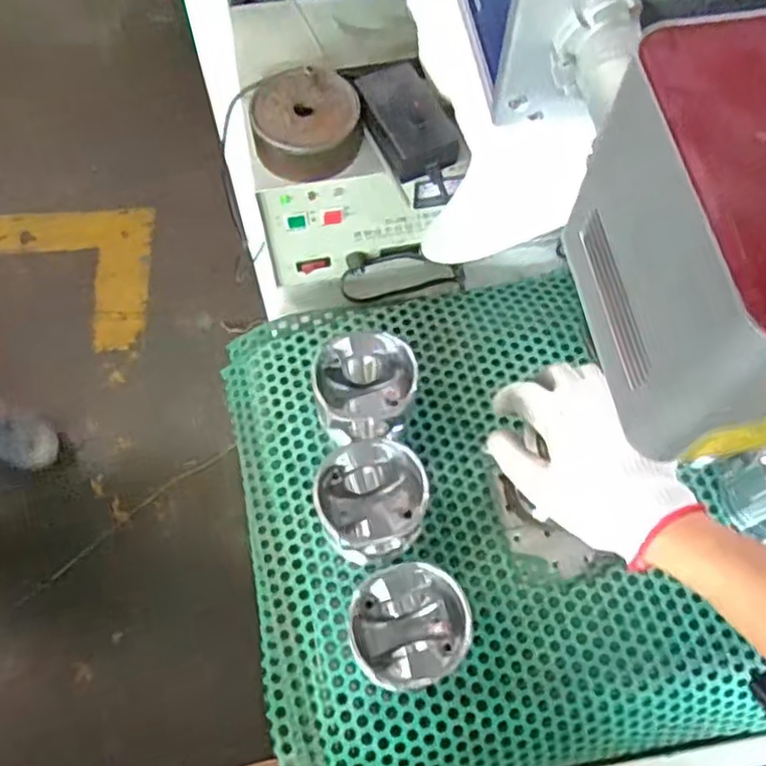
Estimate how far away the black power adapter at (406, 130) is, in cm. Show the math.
Edge pixels: (382, 67), (441, 170)
Actual span ≈ 8.9 cm
Span in the image = √((441 - 382)² + (170 - 67)²) = 119 px
Focal length ≈ 710 px
Distance = focal length × actual span / span in the image = 710 × 8.9 / 119 = 53.1 cm
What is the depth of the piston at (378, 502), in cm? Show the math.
Edge pixels: (369, 440), (369, 565)
Actual span ≈ 9.2 cm
Span in the image = 565 - 440 = 125 px
Distance = focal length × actual span / span in the image = 710 × 9.2 / 125 = 52.3 cm
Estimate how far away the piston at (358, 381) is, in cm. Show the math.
Edge pixels: (365, 331), (365, 439)
Actual span ≈ 8.5 cm
Span in the image = 439 - 331 = 108 px
Distance = focal length × actual span / span in the image = 710 × 8.5 / 108 = 55.9 cm
